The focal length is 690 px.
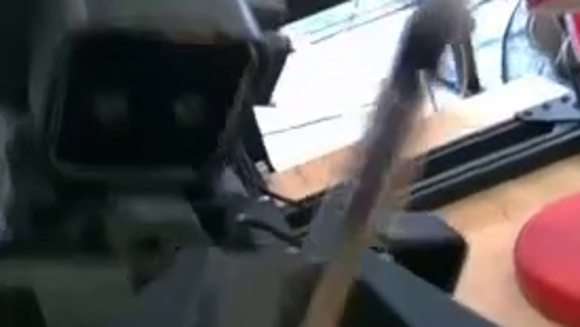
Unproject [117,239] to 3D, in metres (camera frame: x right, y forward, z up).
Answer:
(-0.042, 0.161, -0.018)

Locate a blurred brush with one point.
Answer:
[380, 176]

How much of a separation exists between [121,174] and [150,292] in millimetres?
94

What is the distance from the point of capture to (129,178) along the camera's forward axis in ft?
0.573

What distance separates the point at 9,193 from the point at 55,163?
0.047ft

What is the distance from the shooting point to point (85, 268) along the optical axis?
0.457 feet

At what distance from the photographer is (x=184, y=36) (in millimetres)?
154

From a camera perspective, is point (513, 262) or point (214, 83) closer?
point (214, 83)

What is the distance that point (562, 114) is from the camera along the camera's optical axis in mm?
690

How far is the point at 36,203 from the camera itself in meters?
0.163

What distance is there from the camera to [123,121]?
0.539 ft

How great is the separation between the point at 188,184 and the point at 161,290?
0.098 metres

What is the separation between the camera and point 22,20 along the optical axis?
0.631 feet

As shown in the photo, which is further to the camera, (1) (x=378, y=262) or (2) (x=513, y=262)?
(2) (x=513, y=262)

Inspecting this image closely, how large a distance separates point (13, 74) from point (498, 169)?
0.530 meters

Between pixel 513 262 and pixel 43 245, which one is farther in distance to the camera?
pixel 513 262

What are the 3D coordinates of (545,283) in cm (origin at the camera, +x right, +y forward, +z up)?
(17.5, 49.6, -8.3)

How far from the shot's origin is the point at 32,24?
0.614 feet
